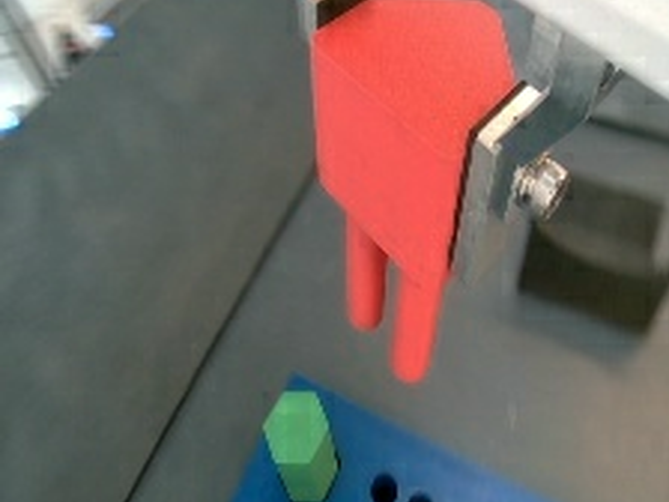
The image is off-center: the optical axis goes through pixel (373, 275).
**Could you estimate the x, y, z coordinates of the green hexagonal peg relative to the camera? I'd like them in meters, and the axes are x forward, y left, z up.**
(0.291, 0.046, -0.075)

